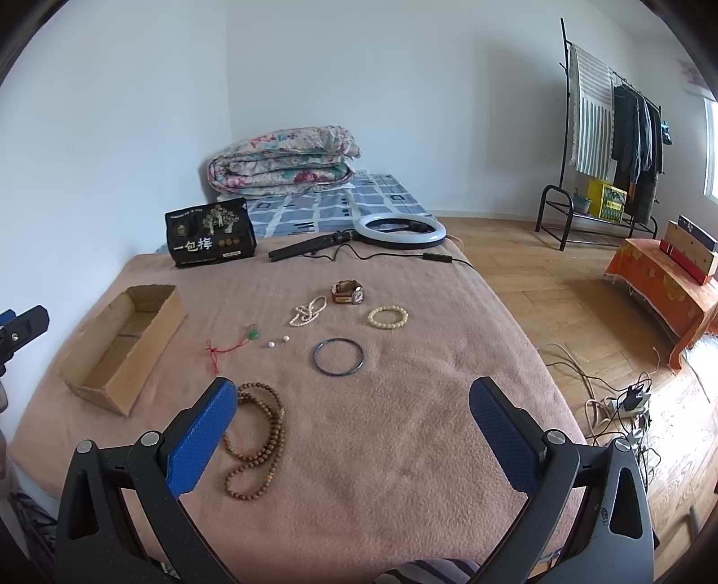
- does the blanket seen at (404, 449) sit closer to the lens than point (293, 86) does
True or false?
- True.
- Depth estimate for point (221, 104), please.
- 121.4 cm.
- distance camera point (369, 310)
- 46.2 cm.
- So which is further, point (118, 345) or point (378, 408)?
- Point (118, 345).
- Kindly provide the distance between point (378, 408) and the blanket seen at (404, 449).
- 6.2 cm.
